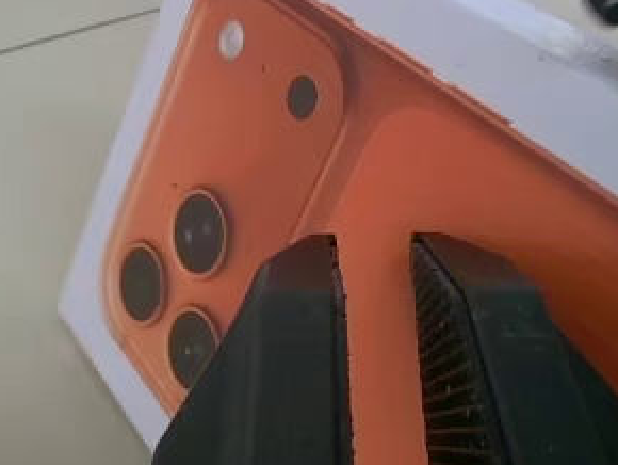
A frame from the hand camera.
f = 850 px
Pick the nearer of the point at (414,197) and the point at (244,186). Going with the point at (414,197).
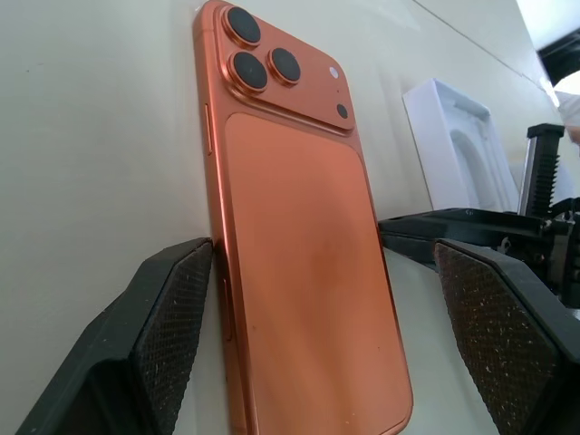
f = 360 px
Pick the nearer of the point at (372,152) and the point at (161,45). Going with the point at (161,45).
